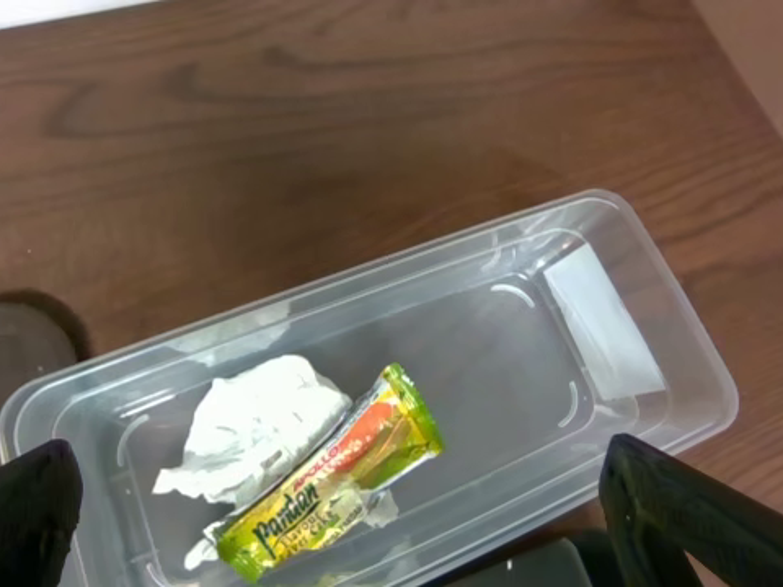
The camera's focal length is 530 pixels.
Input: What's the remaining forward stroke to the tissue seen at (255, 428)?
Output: 161 mm from the fingertips.
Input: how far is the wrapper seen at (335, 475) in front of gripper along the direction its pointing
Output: Roughly 143 mm ahead of the tips.
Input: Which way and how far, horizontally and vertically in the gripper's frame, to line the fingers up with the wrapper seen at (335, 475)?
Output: Move the gripper 2 mm to the right and 134 mm down.
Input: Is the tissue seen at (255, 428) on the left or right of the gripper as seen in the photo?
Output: It's left for the tissue seen at (255, 428).
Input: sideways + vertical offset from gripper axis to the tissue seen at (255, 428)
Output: To line the gripper up with the tissue seen at (255, 428) in its own frame, it should move 42 mm to the left and 118 mm down.
